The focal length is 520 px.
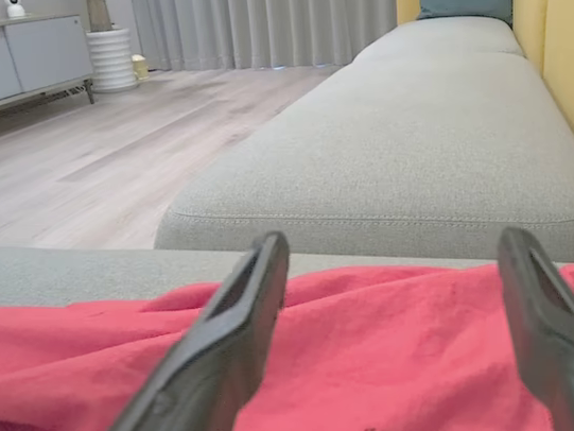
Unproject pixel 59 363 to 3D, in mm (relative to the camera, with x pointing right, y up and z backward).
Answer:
(-109, -72, -280)

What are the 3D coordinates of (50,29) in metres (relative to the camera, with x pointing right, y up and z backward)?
(-1.191, 0.954, -2.897)

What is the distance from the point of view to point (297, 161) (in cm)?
68.4

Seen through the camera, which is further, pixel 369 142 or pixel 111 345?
pixel 369 142

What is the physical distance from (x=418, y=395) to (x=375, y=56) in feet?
4.676

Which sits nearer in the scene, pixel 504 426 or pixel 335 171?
pixel 504 426

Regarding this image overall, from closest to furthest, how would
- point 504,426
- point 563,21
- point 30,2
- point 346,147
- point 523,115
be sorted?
point 504,426, point 346,147, point 523,115, point 563,21, point 30,2

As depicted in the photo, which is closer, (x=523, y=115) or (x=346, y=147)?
(x=346, y=147)

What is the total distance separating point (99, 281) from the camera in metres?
0.437

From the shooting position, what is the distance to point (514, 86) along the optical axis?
979 mm

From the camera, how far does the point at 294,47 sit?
3.793m

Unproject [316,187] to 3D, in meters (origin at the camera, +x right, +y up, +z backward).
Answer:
(0.036, 0.033, -0.626)

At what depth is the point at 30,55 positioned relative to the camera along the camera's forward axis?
278.6cm

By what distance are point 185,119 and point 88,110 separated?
764mm

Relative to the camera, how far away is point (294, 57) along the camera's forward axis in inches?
150.58

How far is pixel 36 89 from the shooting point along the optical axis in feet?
9.293

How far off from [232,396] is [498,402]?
0.590 feet

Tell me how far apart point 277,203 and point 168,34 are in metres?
3.805

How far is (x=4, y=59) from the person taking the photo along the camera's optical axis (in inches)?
104.68

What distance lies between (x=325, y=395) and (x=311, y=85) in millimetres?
3008

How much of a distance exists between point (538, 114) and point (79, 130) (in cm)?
230.0

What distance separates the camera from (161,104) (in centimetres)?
299.8

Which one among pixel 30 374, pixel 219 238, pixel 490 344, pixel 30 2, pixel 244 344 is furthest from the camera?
pixel 30 2
